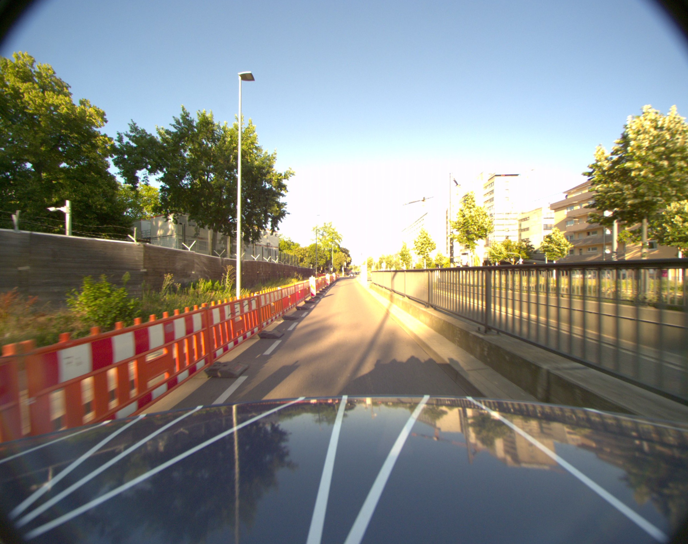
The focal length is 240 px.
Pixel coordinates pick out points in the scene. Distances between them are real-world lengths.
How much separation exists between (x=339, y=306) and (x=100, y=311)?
803 centimetres

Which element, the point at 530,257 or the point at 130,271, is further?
the point at 530,257

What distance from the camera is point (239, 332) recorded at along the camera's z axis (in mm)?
5024

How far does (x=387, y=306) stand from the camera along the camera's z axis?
997 cm

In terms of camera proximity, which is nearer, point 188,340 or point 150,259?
point 188,340

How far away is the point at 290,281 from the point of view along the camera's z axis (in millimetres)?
22444

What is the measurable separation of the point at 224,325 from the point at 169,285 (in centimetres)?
443

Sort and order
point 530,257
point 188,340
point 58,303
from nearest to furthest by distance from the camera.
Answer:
1. point 188,340
2. point 58,303
3. point 530,257

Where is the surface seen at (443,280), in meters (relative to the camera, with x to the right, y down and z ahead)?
(2.02, 0.13, 4.99)

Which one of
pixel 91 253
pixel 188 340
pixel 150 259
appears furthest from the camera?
pixel 150 259

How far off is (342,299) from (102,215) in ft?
107

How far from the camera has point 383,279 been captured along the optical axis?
13.2 m

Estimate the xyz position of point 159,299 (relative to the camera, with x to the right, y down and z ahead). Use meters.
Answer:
(-6.16, 0.81, 7.99)

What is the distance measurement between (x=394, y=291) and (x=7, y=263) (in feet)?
35.5

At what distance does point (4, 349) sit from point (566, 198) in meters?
66.3

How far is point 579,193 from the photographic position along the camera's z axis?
4595 centimetres

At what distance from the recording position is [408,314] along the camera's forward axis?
722cm

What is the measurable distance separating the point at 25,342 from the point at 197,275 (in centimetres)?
634

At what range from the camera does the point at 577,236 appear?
4480cm

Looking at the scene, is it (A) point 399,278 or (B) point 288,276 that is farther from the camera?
(B) point 288,276

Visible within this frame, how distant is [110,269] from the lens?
271 inches

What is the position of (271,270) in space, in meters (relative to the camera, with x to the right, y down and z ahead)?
(-6.26, -0.33, 20.55)

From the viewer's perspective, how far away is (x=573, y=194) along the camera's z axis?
4704 centimetres
